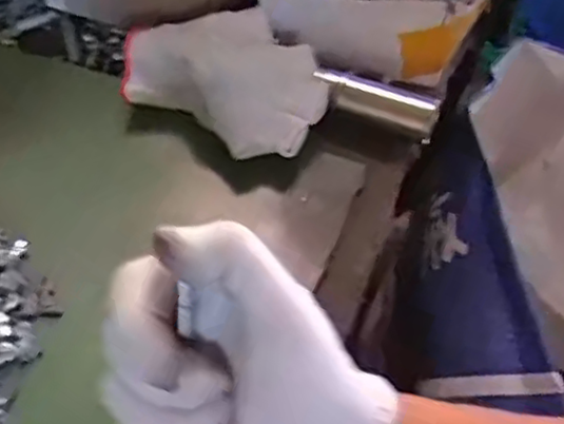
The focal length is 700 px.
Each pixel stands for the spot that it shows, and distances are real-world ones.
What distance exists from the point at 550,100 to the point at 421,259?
0.657 feet

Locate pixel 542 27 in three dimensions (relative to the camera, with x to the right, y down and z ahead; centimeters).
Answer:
(37.1, -26.4, 103.2)

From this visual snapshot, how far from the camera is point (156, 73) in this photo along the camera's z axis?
395mm

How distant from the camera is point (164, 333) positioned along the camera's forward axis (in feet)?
0.80

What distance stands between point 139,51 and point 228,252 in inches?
7.91

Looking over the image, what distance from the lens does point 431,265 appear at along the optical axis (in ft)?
1.91

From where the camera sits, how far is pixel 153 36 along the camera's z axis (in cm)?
40.6

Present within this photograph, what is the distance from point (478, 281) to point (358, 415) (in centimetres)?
31.6

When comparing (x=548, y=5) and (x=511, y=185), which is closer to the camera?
(x=511, y=185)

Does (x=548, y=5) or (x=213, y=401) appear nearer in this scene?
(x=213, y=401)

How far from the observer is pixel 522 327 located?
53.4cm

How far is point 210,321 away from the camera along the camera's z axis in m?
0.27

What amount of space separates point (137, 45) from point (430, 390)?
1.102 ft

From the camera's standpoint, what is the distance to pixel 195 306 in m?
0.27

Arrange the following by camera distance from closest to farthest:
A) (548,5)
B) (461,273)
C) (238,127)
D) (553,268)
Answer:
1. (238,127)
2. (461,273)
3. (553,268)
4. (548,5)

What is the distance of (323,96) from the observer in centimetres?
39.8

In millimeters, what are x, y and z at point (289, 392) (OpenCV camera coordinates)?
(2, 64, 257)

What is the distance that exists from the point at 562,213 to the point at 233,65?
366 mm

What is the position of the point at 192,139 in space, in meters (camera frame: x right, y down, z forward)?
(-0.052, -0.042, 0.406)

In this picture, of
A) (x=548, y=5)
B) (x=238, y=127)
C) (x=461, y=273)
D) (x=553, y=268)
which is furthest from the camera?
(x=548, y=5)

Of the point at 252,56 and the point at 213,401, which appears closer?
the point at 213,401

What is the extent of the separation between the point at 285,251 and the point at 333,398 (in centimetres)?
14.3

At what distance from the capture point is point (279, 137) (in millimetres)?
387
